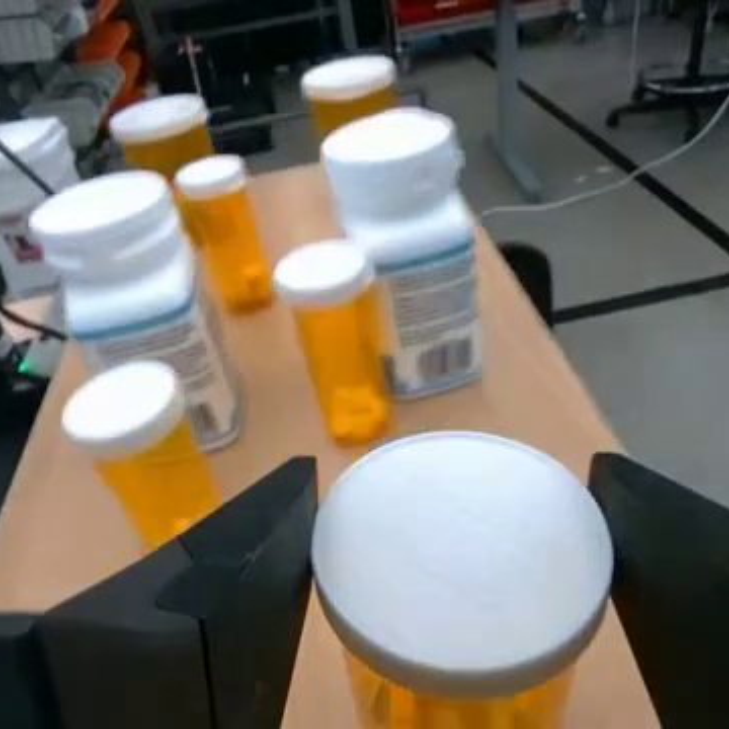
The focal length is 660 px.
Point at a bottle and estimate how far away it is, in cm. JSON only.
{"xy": [391, 158], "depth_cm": 18.5}
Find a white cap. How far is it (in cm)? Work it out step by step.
Position in the image: (126, 406)
Opposite edges: (75, 443), (174, 376)
Apparent span = sqrt((174 - 75)**2 + (443 - 376)**2) = 120 px
Real span ~ 2.5 cm
Depth = focal length * real span / apparent span = 660 * 2.5 / 120 = 13.8 cm
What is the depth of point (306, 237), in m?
0.326
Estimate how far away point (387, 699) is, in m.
0.093
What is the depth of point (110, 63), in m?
2.732
